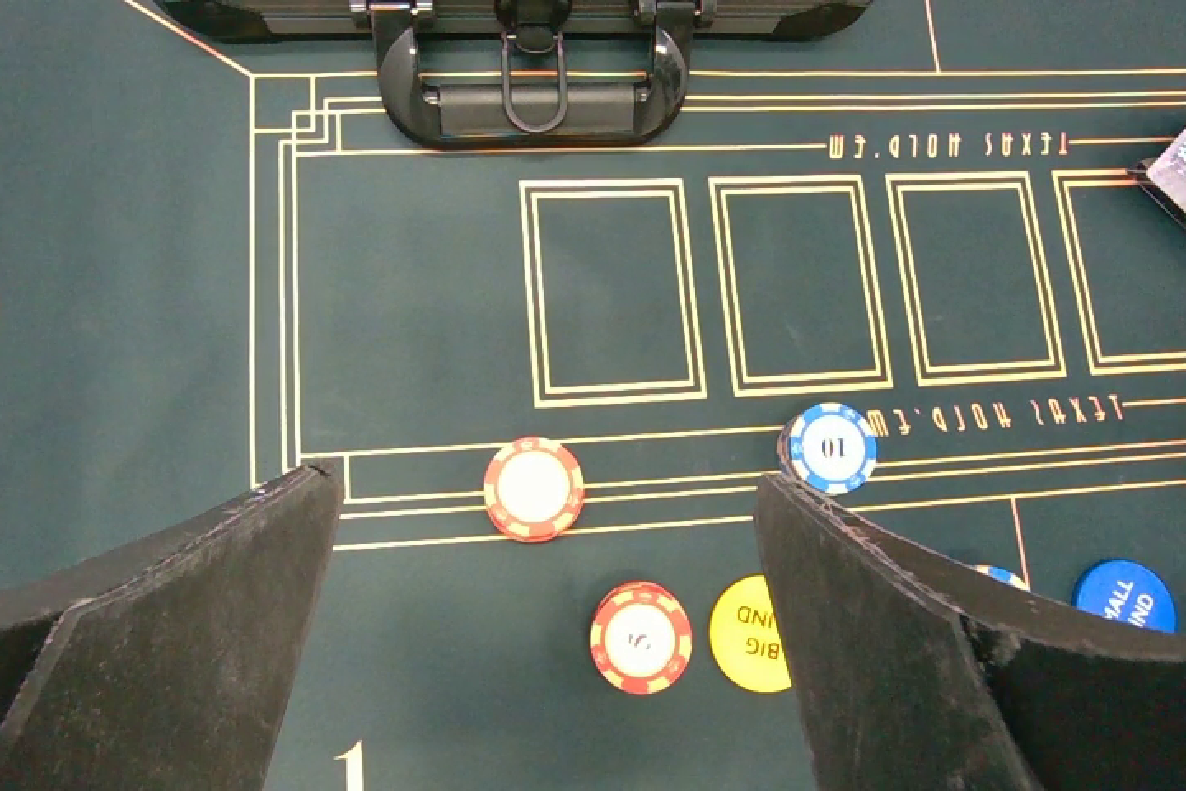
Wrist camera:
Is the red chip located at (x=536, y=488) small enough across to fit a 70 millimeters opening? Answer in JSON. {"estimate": true}
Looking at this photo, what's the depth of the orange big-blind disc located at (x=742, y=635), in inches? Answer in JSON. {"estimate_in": 12.1}
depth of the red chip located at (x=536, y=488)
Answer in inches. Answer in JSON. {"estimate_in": 10.9}
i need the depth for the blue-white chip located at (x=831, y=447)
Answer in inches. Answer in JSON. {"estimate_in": 12.3}
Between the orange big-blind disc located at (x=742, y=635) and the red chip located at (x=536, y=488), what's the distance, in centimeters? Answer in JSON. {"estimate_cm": 11.4}
